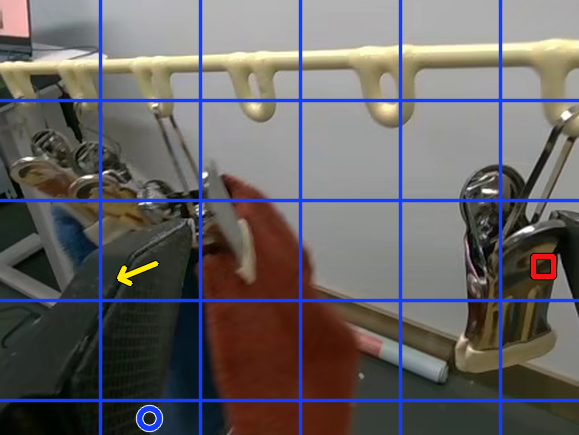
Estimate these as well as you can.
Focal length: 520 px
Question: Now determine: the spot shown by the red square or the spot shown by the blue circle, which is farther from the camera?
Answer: the spot shown by the red square

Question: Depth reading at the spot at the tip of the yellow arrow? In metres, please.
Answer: 0.075 m

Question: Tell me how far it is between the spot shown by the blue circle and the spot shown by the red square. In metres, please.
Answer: 0.078 m

